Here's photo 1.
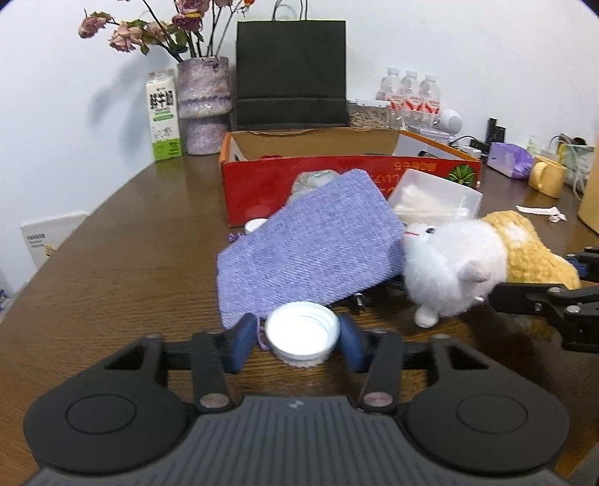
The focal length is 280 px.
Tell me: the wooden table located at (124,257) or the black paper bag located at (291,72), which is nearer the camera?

The wooden table.

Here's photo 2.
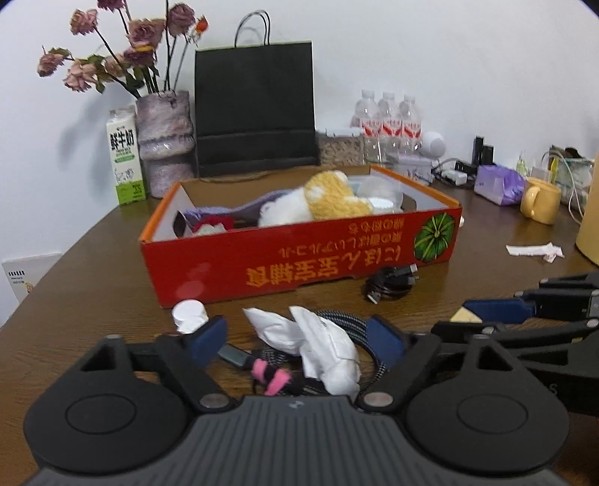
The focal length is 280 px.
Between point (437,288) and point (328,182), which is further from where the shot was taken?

Point (328,182).

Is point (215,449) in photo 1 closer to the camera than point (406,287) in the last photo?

Yes.

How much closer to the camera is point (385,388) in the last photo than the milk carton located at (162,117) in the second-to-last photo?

49.7 cm.

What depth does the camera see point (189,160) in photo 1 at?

58.3 cm.

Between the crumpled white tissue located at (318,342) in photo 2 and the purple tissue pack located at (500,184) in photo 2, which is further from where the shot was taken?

The purple tissue pack.

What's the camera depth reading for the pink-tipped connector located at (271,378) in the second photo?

15.0 cm.

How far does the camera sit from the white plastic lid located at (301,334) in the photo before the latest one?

14.7 cm.

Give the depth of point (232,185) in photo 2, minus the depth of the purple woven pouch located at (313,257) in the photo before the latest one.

22.9 cm.

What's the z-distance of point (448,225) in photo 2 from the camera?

27.3 cm.

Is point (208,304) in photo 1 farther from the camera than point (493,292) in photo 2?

No.

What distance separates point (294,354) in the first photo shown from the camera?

13.8 cm.

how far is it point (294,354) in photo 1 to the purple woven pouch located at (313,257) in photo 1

7.5 cm.

